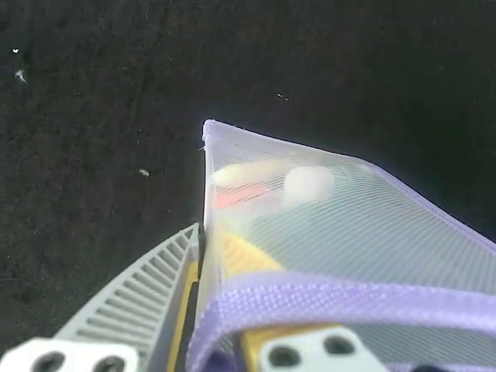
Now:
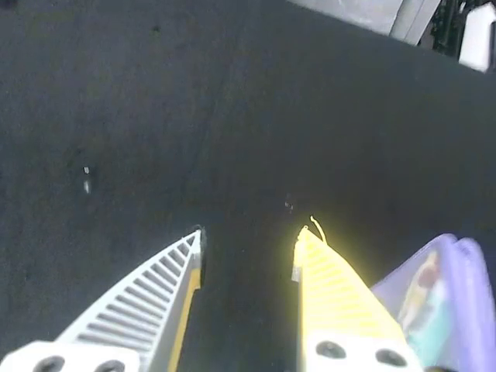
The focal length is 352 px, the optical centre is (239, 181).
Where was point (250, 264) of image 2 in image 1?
hidden
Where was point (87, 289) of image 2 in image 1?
[42, 199]
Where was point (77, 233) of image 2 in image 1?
[20, 134]
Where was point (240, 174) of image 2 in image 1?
[220, 54]
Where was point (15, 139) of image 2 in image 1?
out of view
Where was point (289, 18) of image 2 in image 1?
out of view
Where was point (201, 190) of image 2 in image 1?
[170, 76]
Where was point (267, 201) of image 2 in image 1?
[256, 90]
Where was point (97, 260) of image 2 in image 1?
[49, 166]
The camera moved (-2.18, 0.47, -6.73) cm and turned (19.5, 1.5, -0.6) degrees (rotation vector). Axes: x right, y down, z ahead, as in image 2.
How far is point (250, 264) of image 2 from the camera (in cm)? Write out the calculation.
In image 1: hidden, so can't triangulate
Depth ≈ 32.9 cm
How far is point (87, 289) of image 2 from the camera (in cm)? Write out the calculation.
In image 1: (42, 199)
Lens distortion: small
Without the rotation = (42, 199) rotated by (-19.5, -1.5, 0.6) degrees = (12, 325)
Disparity in x = 12 − 87 = -75 px
Pixels from centre = 12 − 239 = -227 px
Depth = (focal length × move right − pixels from centre × move ahead) / disparity = (352 × (-2.18) − (-227) × (-6.73)) / (-75) = (-767.36 − 1527.71) / (-75) = -2295.07 / (-75) = 30.6 cm
